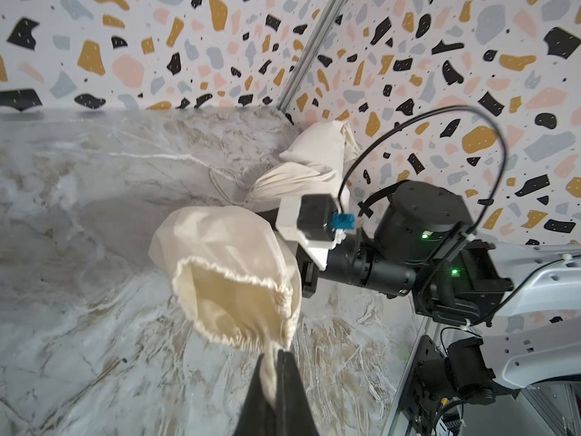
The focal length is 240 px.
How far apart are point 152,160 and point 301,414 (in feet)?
1.585

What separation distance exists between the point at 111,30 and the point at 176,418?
53.6cm

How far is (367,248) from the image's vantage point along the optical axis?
271 mm

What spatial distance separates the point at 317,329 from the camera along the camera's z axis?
17.43 inches

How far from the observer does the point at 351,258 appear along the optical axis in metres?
0.266

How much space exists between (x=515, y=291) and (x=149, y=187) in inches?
19.88

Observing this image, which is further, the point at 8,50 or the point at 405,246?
the point at 8,50

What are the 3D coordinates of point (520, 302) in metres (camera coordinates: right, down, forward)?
(0.228, 0.079, 0.253)

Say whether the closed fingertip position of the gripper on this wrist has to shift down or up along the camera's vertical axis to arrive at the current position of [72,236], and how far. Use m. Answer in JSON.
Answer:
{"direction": "up", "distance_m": 0.031}

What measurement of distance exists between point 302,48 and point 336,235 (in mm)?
698

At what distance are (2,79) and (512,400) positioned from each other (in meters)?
1.207

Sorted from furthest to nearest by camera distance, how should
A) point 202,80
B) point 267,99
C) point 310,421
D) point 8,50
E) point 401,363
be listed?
point 267,99 > point 202,80 > point 401,363 > point 8,50 > point 310,421

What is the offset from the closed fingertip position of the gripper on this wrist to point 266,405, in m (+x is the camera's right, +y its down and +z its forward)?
(-0.002, -0.005, -0.027)

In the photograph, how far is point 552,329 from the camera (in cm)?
36.3

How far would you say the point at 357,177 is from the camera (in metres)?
0.806

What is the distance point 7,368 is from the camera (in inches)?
8.71

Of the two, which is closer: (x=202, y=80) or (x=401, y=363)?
(x=401, y=363)

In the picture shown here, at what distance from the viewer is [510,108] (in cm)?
57.2

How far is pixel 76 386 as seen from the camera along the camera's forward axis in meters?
0.241

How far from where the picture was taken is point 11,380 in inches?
8.60

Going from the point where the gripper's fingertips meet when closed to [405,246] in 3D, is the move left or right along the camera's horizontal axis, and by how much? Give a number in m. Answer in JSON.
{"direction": "right", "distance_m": 0.111}

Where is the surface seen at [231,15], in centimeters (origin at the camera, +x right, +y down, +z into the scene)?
(-12.2, -38.8, 51.0)

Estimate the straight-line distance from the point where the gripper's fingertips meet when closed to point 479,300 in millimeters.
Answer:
255

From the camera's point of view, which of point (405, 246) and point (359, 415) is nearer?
point (405, 246)

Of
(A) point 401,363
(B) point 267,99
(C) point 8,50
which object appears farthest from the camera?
(B) point 267,99

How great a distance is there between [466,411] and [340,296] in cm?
36.2

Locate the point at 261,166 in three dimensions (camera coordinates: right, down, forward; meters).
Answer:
(-0.073, -0.117, 0.606)
